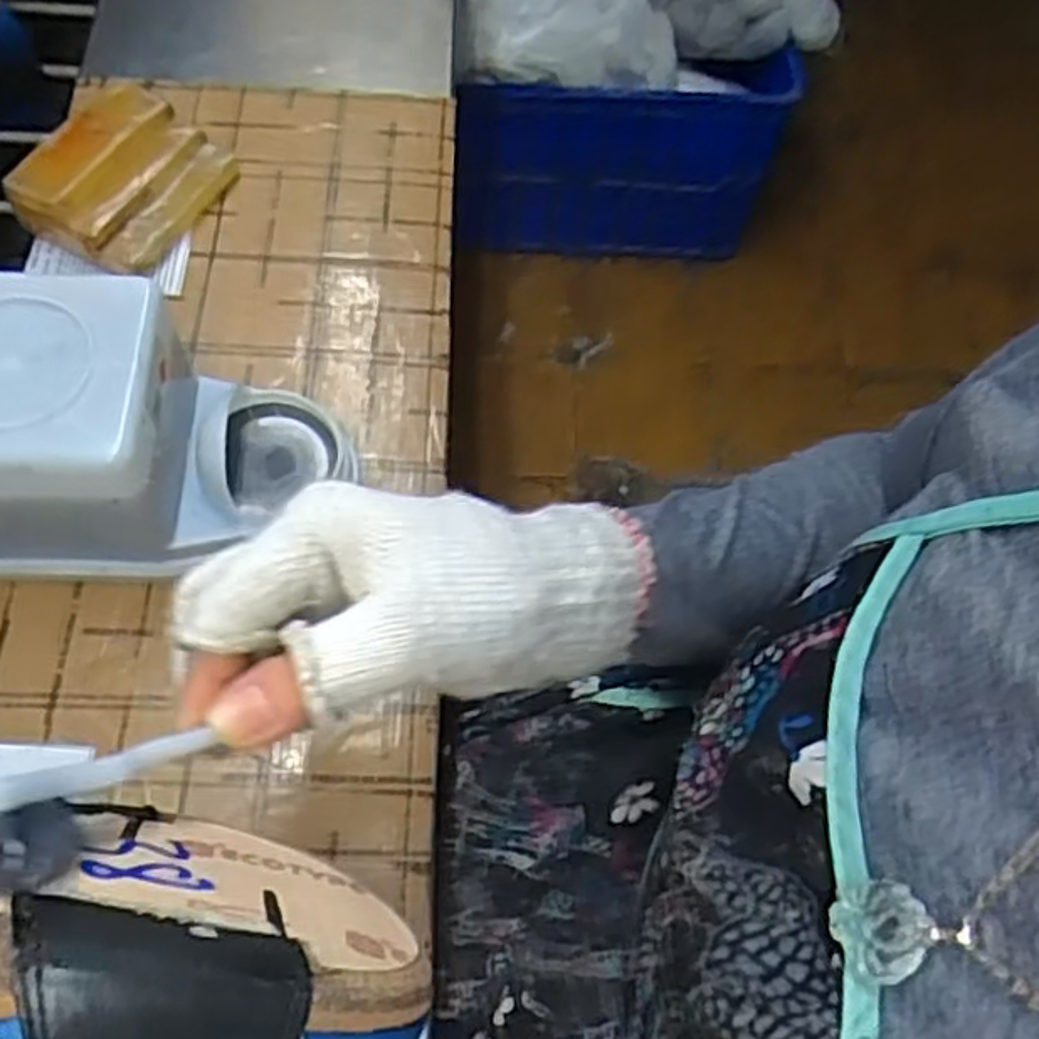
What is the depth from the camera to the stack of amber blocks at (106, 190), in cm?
56.9
